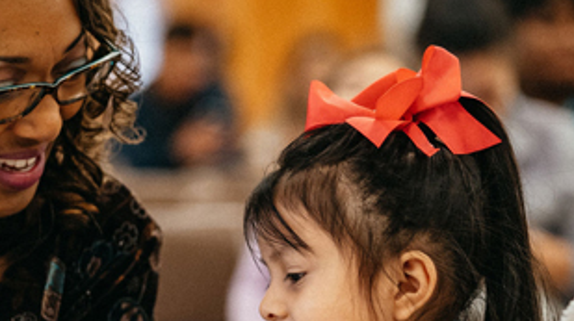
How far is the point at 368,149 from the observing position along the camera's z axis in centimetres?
136

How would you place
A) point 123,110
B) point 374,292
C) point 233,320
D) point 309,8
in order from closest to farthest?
point 374,292
point 123,110
point 233,320
point 309,8

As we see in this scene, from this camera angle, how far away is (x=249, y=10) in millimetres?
10096

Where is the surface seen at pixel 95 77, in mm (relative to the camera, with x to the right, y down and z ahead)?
(-209, -91, 1500)

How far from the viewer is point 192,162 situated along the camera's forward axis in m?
6.86

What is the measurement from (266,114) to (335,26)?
0.80 m

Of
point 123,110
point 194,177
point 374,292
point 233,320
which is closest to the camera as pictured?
point 374,292

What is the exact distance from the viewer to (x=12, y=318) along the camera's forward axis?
4.93 feet

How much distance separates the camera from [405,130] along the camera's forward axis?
136cm

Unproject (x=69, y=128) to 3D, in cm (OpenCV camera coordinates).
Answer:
(-25, -4, 159)

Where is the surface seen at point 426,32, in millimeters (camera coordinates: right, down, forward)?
(305, -281, 3031)

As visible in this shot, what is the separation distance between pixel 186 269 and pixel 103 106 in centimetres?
123

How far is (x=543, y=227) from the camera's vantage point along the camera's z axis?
10.2ft

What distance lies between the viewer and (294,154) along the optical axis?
1393mm

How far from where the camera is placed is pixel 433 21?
3.02 metres

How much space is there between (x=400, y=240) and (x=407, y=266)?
26 mm

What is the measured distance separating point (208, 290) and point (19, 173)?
139 centimetres

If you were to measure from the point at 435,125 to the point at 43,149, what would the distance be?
43 cm

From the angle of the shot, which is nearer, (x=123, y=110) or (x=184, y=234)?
(x=123, y=110)

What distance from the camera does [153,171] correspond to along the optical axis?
22.4 ft

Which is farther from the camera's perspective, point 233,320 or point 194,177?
point 194,177

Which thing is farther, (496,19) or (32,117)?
(496,19)

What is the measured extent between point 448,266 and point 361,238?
0.09 meters
